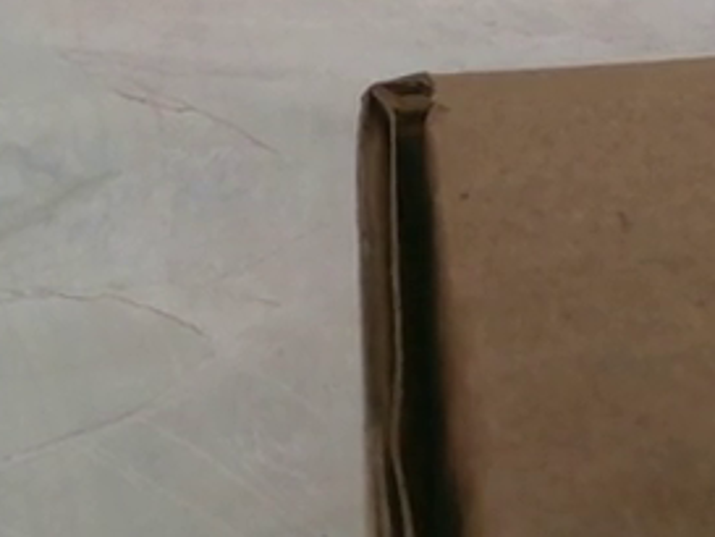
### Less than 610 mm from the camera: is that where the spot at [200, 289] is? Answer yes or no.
yes

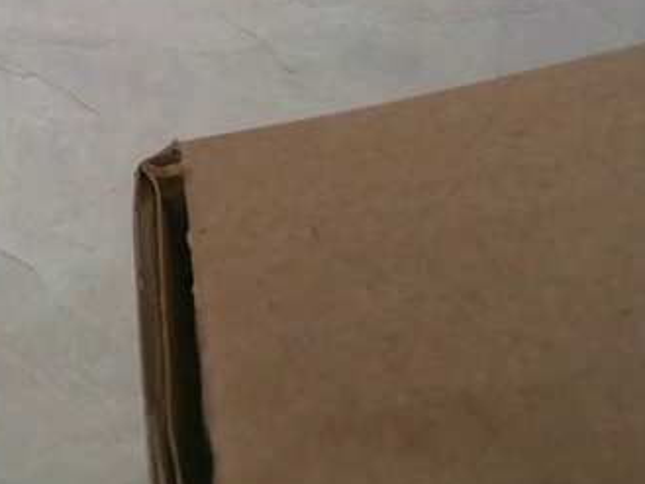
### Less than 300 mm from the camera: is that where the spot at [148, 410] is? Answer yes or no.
yes

